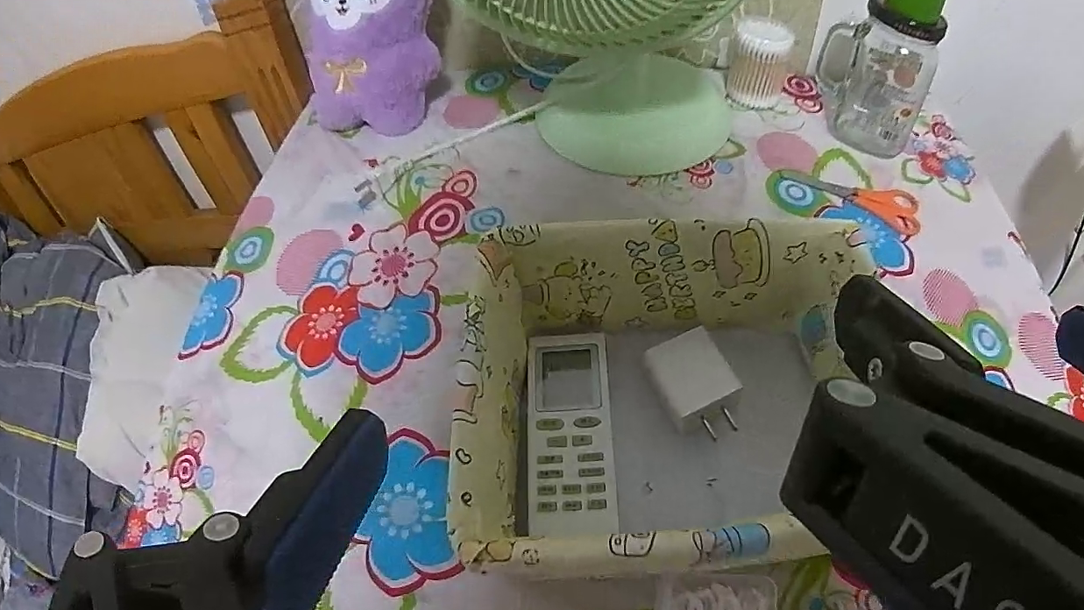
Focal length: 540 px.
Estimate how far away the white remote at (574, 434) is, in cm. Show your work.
Actual size ≈ 4.3 cm
Edge pixels: (527, 437), (611, 433)
Size in the image = sqrt((611 - 527)^2 + (437 - 433)^2) = 84 px
Distance = focal length * actual size / size in the image = 540 * 4.3 / 84 = 27.6 cm
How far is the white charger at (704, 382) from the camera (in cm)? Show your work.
Actual size ≈ 4.1 cm
Edge pixels: (663, 404), (731, 369)
Size in the image = sqrt((731 - 663)^2 + (404 - 369)^2) = 76 px
Distance = focal length * actual size / size in the image = 540 * 4.1 / 76 = 29.1 cm
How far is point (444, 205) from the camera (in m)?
0.410
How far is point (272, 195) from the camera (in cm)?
42.4
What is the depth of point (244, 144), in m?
0.590
